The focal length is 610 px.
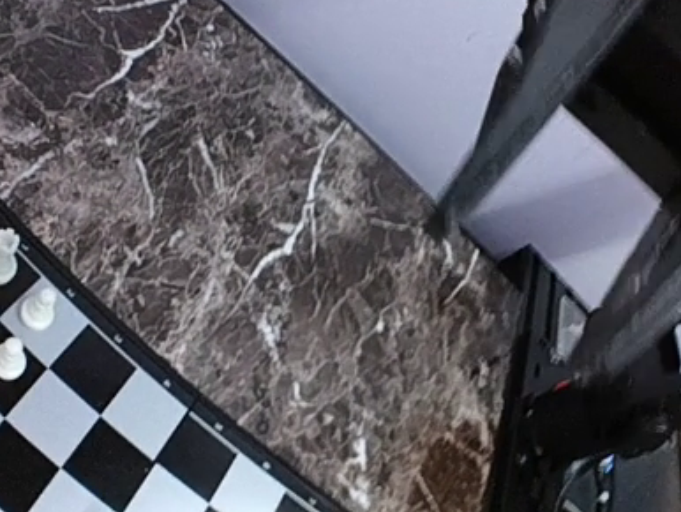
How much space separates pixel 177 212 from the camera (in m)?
0.35

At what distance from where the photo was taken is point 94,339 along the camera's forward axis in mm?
266

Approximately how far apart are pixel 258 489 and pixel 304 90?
12.87 inches

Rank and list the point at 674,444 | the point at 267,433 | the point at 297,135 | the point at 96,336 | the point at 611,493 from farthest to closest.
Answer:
1. the point at 674,444
2. the point at 611,493
3. the point at 297,135
4. the point at 267,433
5. the point at 96,336

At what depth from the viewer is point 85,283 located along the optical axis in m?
0.29

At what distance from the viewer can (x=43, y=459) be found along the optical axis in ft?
0.73

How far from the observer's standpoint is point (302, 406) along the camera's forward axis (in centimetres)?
34.3

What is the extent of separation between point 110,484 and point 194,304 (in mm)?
120

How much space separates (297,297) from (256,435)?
3.88 inches

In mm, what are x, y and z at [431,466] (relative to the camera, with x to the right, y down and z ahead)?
(59, 140, 383)

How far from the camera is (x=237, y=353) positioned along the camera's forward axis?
0.33 metres

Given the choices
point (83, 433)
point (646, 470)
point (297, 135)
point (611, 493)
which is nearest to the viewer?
point (83, 433)

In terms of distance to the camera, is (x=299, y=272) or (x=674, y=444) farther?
(x=674, y=444)

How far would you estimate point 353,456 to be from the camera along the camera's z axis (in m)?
0.35

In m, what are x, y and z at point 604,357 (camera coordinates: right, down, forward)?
(0.054, 0.021, 0.116)

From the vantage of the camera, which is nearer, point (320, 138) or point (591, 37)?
point (591, 37)

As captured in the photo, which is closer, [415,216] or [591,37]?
[591,37]

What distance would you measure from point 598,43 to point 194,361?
0.26 m

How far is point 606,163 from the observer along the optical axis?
54.4cm

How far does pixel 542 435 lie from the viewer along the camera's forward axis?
1.418 feet

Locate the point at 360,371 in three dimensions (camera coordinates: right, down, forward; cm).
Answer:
(1.3, 7.4, 38.5)

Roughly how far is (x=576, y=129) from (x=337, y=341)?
12.48 inches

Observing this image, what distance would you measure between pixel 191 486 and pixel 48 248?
0.13m
